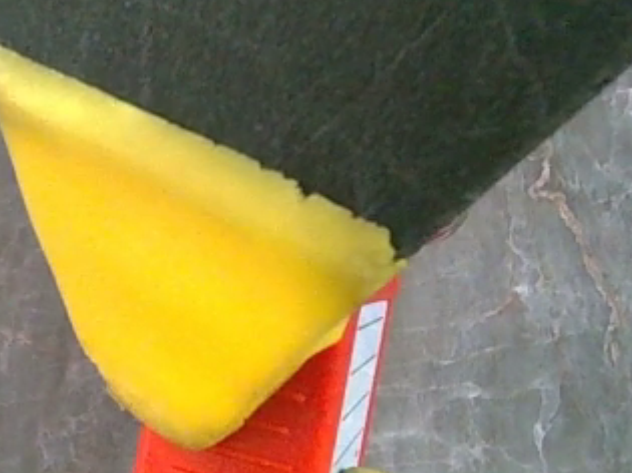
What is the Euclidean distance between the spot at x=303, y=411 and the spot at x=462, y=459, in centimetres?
approx. 16.6 cm
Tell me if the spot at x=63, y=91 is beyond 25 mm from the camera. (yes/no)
yes
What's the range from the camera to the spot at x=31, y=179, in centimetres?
approx. 6.4 cm
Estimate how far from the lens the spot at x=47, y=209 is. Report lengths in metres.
approx. 0.065 m
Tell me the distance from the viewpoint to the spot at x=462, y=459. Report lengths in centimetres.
approx. 23.5 cm
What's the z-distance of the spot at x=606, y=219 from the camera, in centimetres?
approx. 25.3 cm
